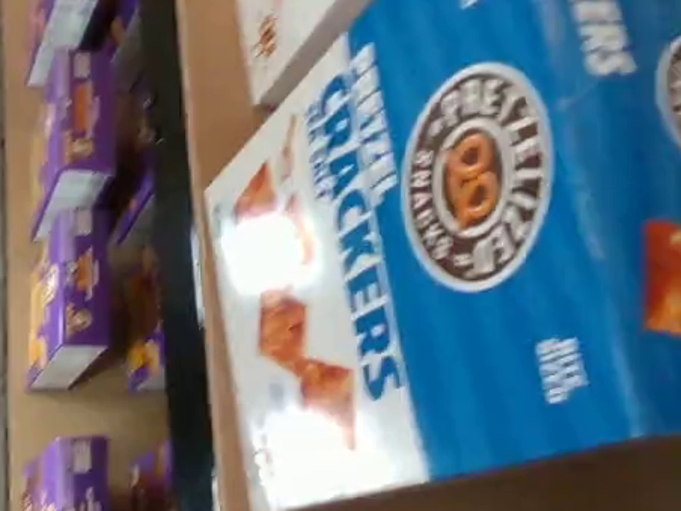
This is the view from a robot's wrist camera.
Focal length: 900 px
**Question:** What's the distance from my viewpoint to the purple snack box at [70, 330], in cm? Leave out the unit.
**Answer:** 83.2

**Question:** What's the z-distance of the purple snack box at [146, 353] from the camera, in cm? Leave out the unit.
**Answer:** 96.3

